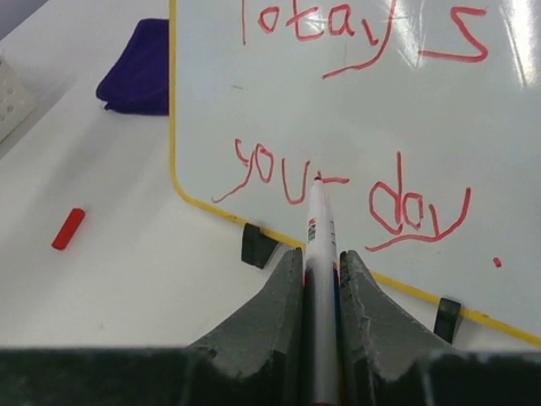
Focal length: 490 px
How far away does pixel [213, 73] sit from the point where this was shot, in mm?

373 mm.

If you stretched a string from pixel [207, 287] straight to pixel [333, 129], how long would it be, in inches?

6.6 in.

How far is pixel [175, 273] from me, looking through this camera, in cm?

42.0 cm.

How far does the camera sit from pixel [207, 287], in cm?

40.3 cm.

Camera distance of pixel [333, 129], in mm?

321 mm.

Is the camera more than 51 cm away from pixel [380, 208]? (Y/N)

N.

